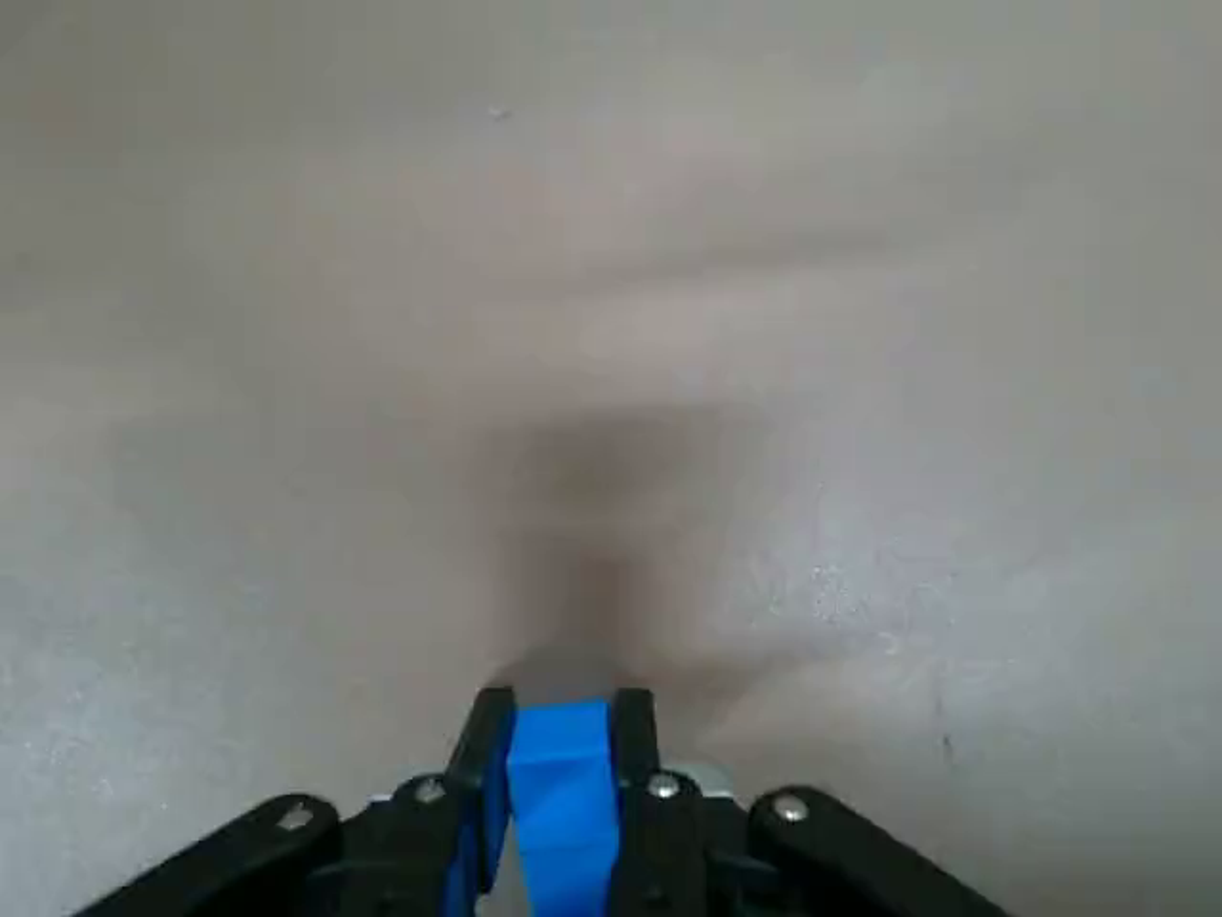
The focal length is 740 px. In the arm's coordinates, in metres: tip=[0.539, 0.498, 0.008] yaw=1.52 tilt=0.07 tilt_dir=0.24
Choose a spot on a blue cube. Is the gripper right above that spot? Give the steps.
Blue cube: at (564, 812)
Where the gripper would land: (573, 720)
Gap right in the picture ≈ 0.000 m
Gap up in the picture ≈ -0.003 m
Picture right, in the arm's axes = (cos(yaw), sin(yaw)) = (cos(1.52), sin(1.52)) = (0.051, 0.999)
Picture up, in the arm's axes = (-sin(yaw), cos(yaw)) = (-0.999, 0.051)
Move = gap right × picture right + gap up × picture up = 0.000 × (0.051, 0.999) + (-0.003) × (-0.999, 0.051) = (0.003, 0.000) m
Target = tip + move = (0.539, 0.498) + (0.003, 0.000) = (0.542, 0.498) m
Length of the move = √(0.003² + 0.000²) = 0.003 m
Lined up (within 0.02 m)? 0.003 < 0.02, so yes
